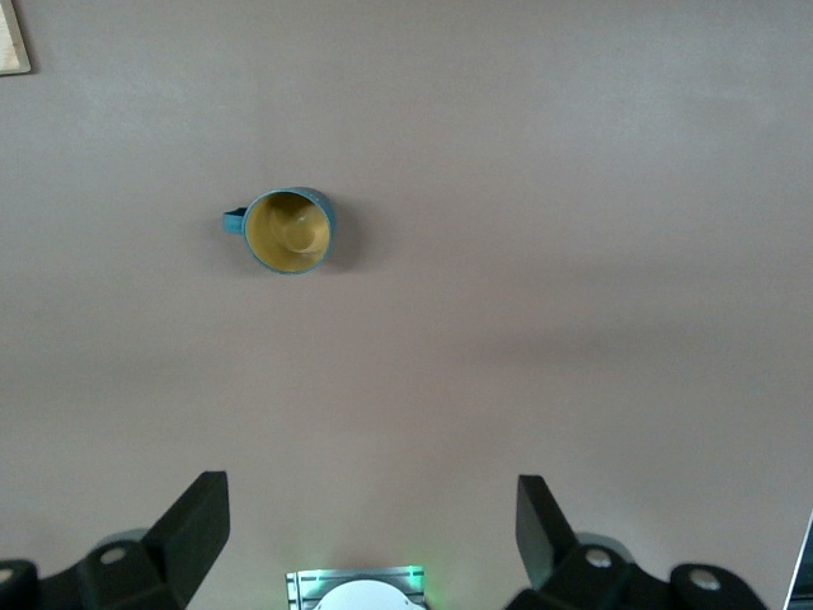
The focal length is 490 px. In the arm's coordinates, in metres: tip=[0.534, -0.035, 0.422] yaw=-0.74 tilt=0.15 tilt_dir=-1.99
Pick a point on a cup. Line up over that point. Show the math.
Cup: pixel (286, 228)
Where the gripper would land: (378, 264)
Gap right in the picture ≈ -0.103 m
Gap up in the picture ≈ 0.044 m
Picture right, in the arm's axes = (cos(yaw), sin(yaw)) = (cos(-0.74), sin(-0.74)) = (0.738, -0.674)
Picture up, in the arm's axes = (-sin(yaw), cos(yaw)) = (0.674, 0.738)
Move = gap right · picture right + gap up · picture up = -0.103 · (0.738, -0.674) + 0.044 · (0.674, 0.738) = (-0.046, 0.102) m
Target = tip + move = (0.534, -0.035) + (-0.046, 0.102) = (0.488, 0.067) m
Distance to move = √((-0.046)² + 0.102²) = 0.112 m
Lined up before the move (within 0.02 m)? 0.112 ≥ 0.02, so no
